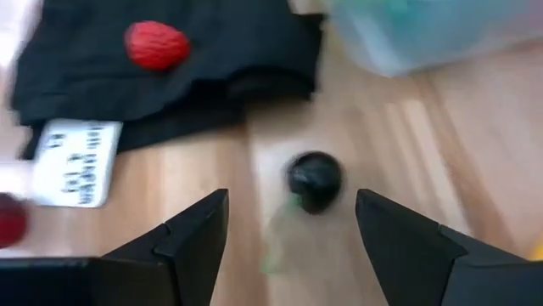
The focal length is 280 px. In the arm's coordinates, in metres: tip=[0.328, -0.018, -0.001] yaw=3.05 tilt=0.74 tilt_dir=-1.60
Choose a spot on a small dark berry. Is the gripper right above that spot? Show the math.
Small dark berry: at (315, 178)
Going straight down, the gripper lands at: (298, 205)
Error right in the picture ≈ 0.006 m
Error up in the picture ≈ 0.010 m
Picture right, in the arm's axes = (cos(yaw), sin(yaw)) = (cos(3.05), sin(3.05)) = (-0.996, 0.091)
Picture up, in the arm's axes = (-sin(yaw), cos(yaw)) = (-0.091, -0.996)
Move = error right × picture right + error up × picture up = 0.006 × (-0.996, 0.091) + 0.010 × (-0.091, -0.996) = (-0.007, -0.009) m
Target = tip + move = (0.328, -0.018) + (-0.007, -0.009) = (0.321, -0.027) m
Distance to move = √((-0.007)² + (-0.009)²) = 0.011 m
Lined up (within 0.02 m)? 0.011 < 0.02, so yes
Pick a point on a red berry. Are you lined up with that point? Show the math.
Red berry: at (156, 44)
Going straight down, the gripper lands at: (298, 205)
Error right in the picture ≈ -0.067 m
Error up in the picture ≈ 0.077 m
Picture right, in the arm's axes = (cos(yaw), sin(yaw)) = (cos(3.05), sin(3.05)) = (-0.996, 0.091)
Picture up, in the arm's axes = (-sin(yaw), cos(yaw)) = (-0.091, -0.996)
Move = error right × picture right + error up × picture up = -0.067 × (-0.996, 0.091) + 0.077 × (-0.091, -0.996) = (0.060, -0.083) m
Target = tip + move = (0.328, -0.018) + (0.060, -0.083) = (0.388, -0.101) m
Distance to move = √(0.060² + (-0.083)²) = 0.102 m
Lined up (within 0.02 m)? 0.102 ≥ 0.02, so no
